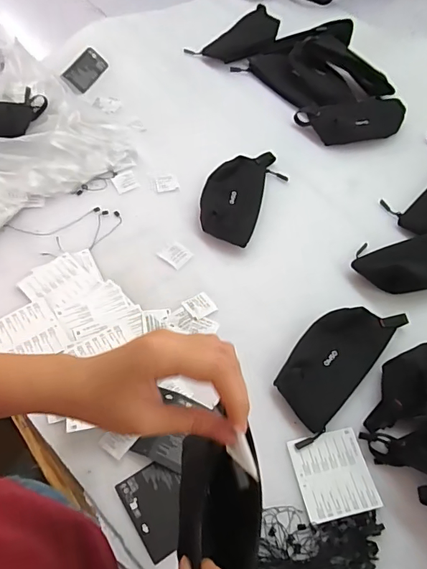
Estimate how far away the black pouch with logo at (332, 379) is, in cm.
59.7
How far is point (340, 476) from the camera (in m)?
0.532
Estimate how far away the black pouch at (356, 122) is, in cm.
85.0
